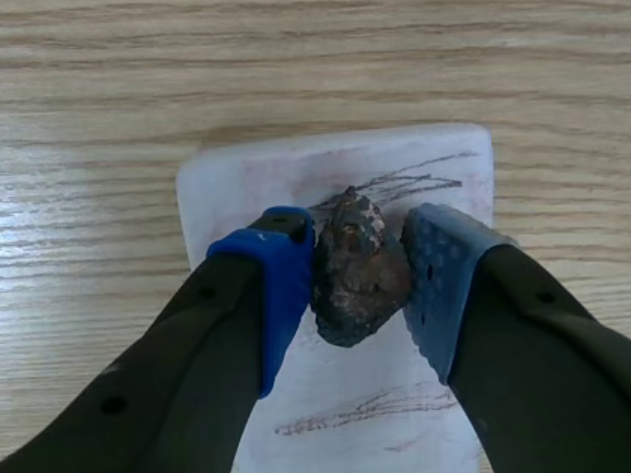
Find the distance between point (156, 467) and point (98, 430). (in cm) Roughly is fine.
approx. 1 cm

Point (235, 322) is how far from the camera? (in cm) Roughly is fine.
approx. 10 cm

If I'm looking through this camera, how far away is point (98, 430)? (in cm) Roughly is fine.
approx. 8 cm

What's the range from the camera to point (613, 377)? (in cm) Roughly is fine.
approx. 8 cm

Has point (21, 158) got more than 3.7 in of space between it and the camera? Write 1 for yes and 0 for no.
1

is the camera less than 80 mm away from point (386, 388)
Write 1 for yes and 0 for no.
0

